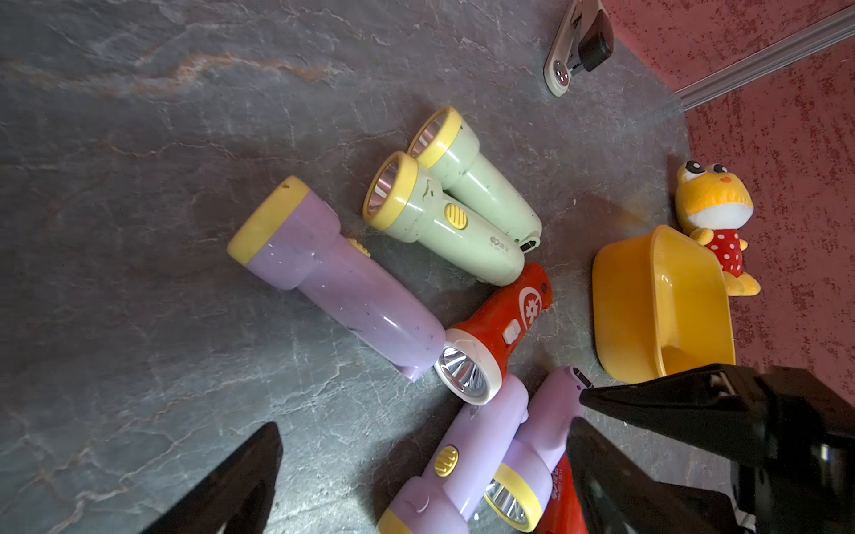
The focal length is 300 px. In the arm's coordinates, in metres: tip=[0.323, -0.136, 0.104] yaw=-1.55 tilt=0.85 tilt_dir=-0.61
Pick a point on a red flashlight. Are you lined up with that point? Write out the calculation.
Red flashlight: pixel (482, 341)
Where the gripper would land if lowered straight down: (332, 385)
Offset right in the picture ≈ 0.077 m
Offset up in the picture ≈ 0.023 m
Picture right, in the arm's axes = (cos(yaw), sin(yaw)) = (cos(-1.55), sin(-1.55)) = (0.021, -1.000)
Picture up, in the arm's axes = (-sin(yaw), cos(yaw)) = (1.000, 0.021)
Move = offset right * picture right + offset up * picture up = 0.077 * (0.021, -1.000) + 0.023 * (1.000, 0.021) = (0.025, -0.077) m
Goal = tip + move = (0.323, -0.136) + (0.025, -0.077) = (0.348, -0.213) m
Distance to move = sqrt(0.025^2 + (-0.077)^2) = 0.081 m
Lined up (within 0.02 m)? 0.081 >= 0.02, so no
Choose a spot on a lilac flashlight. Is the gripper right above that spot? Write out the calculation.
Lilac flashlight: pixel (289, 245)
Where the gripper would land if lowered straight down: (332, 385)
Offset right in the picture ≈ -0.035 m
Offset up in the picture ≈ 0.064 m
Picture right, in the arm's axes = (cos(yaw), sin(yaw)) = (cos(-1.55), sin(-1.55)) = (0.021, -1.000)
Picture up, in the arm's axes = (-sin(yaw), cos(yaw)) = (1.000, 0.021)
Move = offset right * picture right + offset up * picture up = -0.035 * (0.021, -1.000) + 0.064 * (1.000, 0.021) = (0.063, 0.036) m
Goal = tip + move = (0.323, -0.136) + (0.063, 0.036) = (0.386, -0.100) m
Distance to move = sqrt(0.063^2 + 0.036^2) = 0.073 m
Lined up (within 0.02 m)? 0.073 >= 0.02, so no
